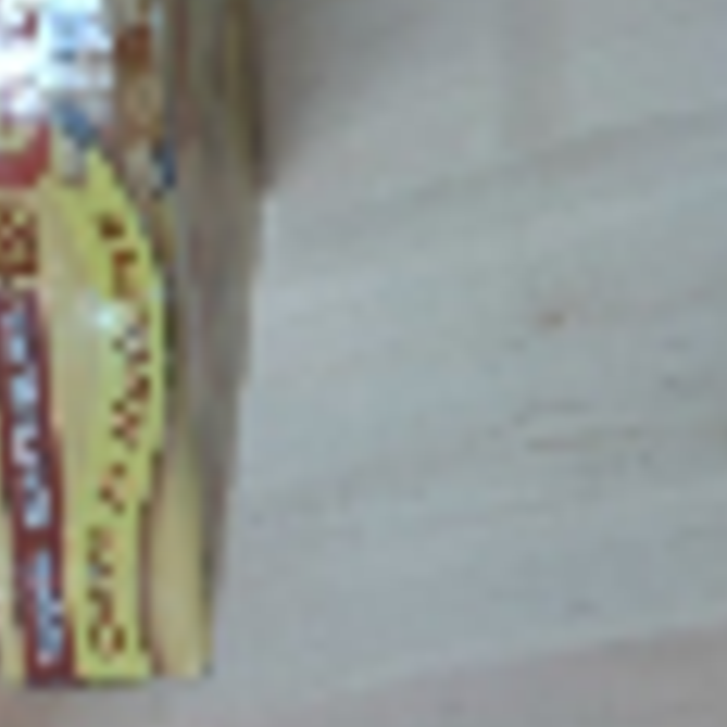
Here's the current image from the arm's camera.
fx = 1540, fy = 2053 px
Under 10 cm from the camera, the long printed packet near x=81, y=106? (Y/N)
N.
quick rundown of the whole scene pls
A shiny printed package with yellow and dark red bands comes in from the left, cut off by the frame. The rest is a pale greyish surface with faint streaks that looks like wood grain. The image is blurry, so the print isn't readable.
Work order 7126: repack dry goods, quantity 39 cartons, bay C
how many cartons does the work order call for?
The work order calls for 39 cartons.
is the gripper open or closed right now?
I can't tell, because no gripper fingers are visible in this photo.
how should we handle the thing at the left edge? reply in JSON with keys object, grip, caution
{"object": "printed package with yellow and dark red bands", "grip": "light, even force across its sides", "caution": "it runs out of frame and its stiffness is unknown, so get a fuller view before grasping"}
